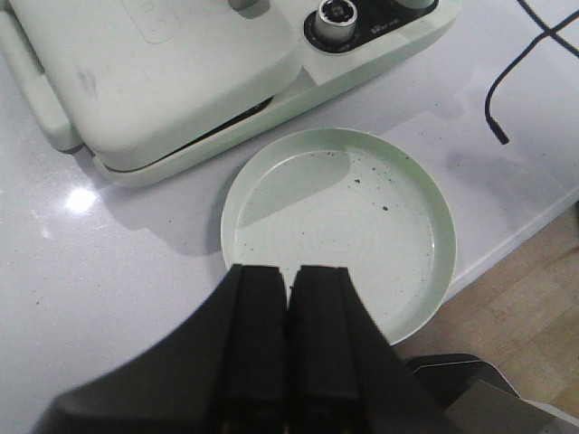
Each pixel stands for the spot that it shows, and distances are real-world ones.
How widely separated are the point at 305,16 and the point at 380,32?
0.07 m

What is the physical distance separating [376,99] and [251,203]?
6.40 inches

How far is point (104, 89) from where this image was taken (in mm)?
291

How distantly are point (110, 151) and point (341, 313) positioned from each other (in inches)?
9.29

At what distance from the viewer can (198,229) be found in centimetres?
36.1

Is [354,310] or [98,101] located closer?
[354,310]

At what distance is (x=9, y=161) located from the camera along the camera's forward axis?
373 mm

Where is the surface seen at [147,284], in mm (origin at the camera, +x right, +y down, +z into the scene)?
(-109, 65, 340)

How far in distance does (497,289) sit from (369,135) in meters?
0.93

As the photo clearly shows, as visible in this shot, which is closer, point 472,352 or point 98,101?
point 98,101

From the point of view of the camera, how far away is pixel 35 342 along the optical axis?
31.8 centimetres

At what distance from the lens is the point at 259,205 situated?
36.8 cm

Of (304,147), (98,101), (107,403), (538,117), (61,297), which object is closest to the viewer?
(107,403)

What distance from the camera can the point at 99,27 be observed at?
304mm

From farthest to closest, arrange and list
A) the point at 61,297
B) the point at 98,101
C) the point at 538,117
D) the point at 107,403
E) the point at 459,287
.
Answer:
the point at 538,117, the point at 459,287, the point at 61,297, the point at 98,101, the point at 107,403

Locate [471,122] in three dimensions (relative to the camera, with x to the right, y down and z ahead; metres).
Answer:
(0.172, -0.072, 0.425)

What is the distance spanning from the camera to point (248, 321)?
0.289 ft

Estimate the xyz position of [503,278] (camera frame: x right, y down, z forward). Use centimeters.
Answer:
(54.7, 20.6, 115.5)

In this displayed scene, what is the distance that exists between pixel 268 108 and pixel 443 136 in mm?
176

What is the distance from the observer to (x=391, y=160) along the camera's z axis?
38.9 centimetres

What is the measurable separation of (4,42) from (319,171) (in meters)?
0.26

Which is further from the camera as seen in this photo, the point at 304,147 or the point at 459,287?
the point at 304,147

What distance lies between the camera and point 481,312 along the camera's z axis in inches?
43.98
